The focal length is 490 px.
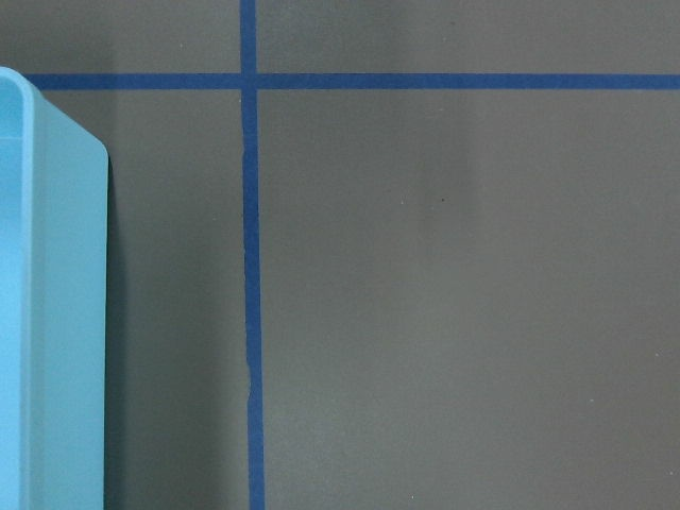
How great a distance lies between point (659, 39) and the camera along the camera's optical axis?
332mm

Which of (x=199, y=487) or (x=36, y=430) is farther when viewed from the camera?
(x=199, y=487)

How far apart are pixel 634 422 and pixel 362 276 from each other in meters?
0.21

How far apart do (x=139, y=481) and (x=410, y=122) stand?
0.29m

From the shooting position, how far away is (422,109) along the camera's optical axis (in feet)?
1.06

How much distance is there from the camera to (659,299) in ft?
1.10

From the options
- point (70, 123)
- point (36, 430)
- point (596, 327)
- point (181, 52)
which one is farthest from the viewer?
point (596, 327)

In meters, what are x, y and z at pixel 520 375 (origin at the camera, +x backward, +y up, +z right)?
(-0.331, -0.083, 0.122)

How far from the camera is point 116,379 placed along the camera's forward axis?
0.32m

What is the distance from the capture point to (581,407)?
33.4cm

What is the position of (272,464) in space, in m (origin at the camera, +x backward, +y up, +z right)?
(-0.323, -0.140, -0.045)

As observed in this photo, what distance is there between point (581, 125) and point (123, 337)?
1.093 feet

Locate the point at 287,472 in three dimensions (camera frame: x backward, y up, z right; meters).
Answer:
(-0.323, -0.145, -0.035)

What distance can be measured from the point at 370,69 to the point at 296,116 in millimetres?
57

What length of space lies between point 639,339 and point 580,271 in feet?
0.21

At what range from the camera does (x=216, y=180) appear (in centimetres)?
31.6

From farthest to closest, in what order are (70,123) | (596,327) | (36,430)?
(596,327)
(70,123)
(36,430)

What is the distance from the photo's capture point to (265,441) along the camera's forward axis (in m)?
0.32

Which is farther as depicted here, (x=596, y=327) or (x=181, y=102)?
(x=596, y=327)

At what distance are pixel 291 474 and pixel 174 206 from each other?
0.19 meters

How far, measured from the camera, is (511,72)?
326 mm

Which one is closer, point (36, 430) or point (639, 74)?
point (36, 430)

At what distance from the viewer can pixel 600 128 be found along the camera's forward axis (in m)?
0.33
